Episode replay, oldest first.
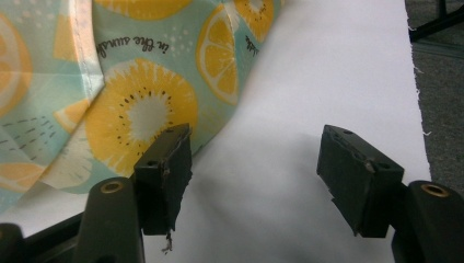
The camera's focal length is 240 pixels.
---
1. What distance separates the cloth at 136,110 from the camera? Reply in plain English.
Roughly 0.094 m.
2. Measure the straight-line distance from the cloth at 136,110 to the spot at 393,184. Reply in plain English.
About 0.091 m apart.
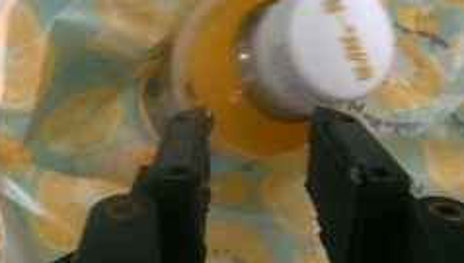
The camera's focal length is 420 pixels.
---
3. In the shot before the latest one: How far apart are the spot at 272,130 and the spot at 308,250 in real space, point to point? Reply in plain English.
Around 0.058 m.
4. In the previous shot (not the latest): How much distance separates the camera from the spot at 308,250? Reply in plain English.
Approximately 0.097 m.
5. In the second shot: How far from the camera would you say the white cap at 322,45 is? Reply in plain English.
0.099 m.
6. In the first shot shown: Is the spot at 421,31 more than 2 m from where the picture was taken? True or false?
False.
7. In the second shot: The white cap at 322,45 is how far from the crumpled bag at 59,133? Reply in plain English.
Close to 0.163 m.
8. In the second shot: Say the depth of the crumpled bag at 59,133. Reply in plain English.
Maybe 0.217 m.
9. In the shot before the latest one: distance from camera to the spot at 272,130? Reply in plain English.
Around 0.126 m.
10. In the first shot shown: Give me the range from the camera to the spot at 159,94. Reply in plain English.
I'd estimate 0.099 m.
